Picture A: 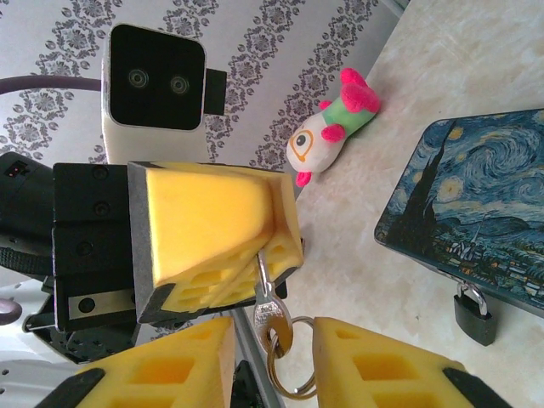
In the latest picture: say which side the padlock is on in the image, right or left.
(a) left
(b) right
b
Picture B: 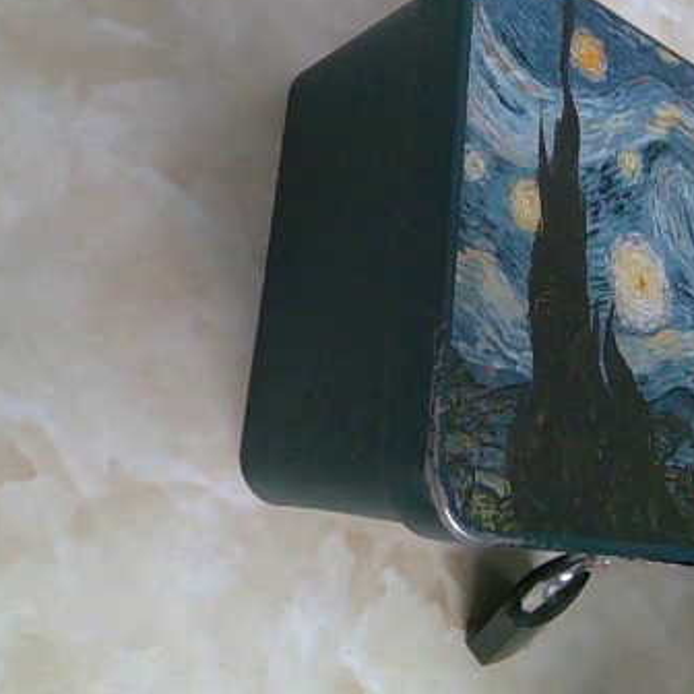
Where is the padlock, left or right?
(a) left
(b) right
b
